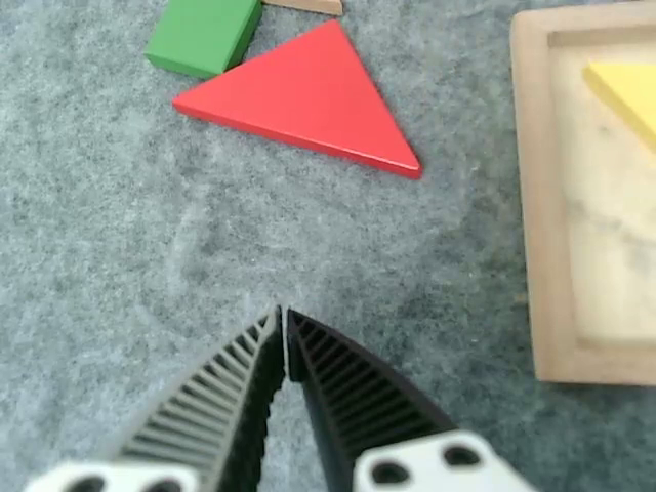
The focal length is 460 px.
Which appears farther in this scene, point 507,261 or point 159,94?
point 159,94

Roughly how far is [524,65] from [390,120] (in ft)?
0.146

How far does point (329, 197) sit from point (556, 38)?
8.8cm

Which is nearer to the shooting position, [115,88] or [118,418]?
[118,418]

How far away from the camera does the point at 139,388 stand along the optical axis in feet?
0.494

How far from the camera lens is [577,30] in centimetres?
14.5

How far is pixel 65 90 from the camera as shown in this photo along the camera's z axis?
7.00 inches

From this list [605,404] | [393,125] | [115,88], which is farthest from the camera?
[115,88]

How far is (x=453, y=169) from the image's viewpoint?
150 mm

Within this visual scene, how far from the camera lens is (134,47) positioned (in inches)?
6.99

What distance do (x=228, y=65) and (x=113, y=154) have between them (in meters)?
0.053

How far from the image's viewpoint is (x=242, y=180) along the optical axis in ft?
0.525

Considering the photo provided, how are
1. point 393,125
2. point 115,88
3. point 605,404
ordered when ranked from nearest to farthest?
1. point 605,404
2. point 393,125
3. point 115,88

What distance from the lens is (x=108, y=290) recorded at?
15.9 centimetres

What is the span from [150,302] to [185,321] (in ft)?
0.047

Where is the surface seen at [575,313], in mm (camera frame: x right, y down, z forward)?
(72, 19, 135)

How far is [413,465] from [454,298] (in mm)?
79

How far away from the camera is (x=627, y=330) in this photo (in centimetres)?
13.3

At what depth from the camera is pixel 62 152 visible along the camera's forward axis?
173mm

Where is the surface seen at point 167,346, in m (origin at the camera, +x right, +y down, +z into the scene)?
(-0.052, 0.032, 0.152)

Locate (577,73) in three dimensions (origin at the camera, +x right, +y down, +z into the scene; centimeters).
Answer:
(8.1, -5.6, 14.9)

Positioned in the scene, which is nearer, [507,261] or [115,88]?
[507,261]

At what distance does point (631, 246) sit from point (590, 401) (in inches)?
1.84
